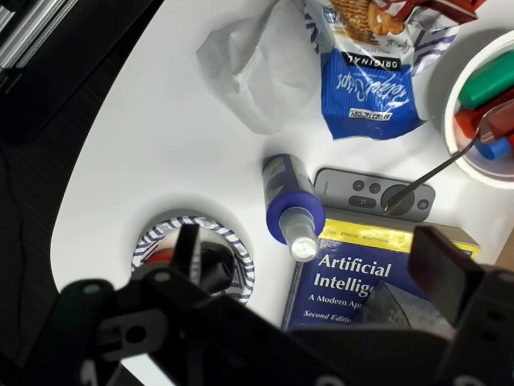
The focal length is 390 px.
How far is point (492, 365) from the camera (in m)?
0.07
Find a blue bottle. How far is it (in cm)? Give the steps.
Location: (293, 202)
Edges: (265, 220), (316, 195)
Span in pixels = √((316 − 265)² + (220 − 195)²) = 57 px
Actual span ≈ 4.7 cm
Distance = focal length × actual span / span in pixels = 390 × 4.7 / 57 = 32.2 cm
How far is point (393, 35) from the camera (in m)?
0.35
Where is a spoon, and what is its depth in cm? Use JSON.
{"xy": [500, 126], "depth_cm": 39.6}
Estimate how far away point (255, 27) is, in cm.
39.0
